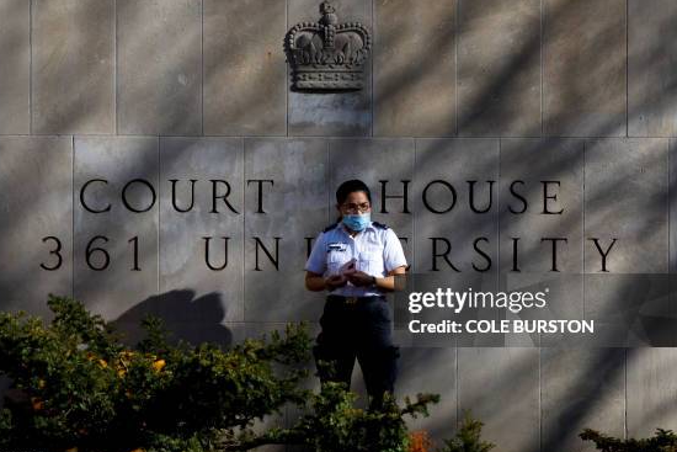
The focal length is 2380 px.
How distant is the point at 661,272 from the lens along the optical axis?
20655 mm

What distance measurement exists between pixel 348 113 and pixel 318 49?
62 cm

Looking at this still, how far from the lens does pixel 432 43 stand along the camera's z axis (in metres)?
20.6

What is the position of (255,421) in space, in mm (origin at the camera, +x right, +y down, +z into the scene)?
(-707, 1666, 20231)

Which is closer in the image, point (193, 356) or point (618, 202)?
point (193, 356)

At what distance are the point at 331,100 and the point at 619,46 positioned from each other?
8.33 feet

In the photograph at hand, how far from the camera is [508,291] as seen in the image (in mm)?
20727

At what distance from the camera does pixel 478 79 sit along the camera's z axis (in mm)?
20601

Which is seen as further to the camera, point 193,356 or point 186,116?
point 186,116

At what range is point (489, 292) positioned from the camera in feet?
68.0

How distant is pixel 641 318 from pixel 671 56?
7.51 ft

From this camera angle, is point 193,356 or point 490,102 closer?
point 193,356

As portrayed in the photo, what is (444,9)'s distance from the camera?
20.6 meters

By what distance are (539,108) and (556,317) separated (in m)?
1.82

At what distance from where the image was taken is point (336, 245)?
18.2m

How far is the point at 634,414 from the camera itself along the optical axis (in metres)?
20.7

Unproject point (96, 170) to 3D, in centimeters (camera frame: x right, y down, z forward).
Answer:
(-209, -48, 2051)

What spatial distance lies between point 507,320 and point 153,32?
3964 mm

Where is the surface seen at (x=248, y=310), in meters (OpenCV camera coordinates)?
(-0.78, 0.73, 20.50)

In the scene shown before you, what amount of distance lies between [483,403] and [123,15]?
4567 mm

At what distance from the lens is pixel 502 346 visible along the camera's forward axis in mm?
20648
